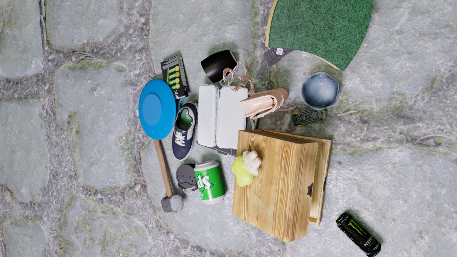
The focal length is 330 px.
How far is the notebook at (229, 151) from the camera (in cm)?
112.3
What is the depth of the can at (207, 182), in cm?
114.0
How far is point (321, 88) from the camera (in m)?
0.935
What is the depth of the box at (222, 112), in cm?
107.7
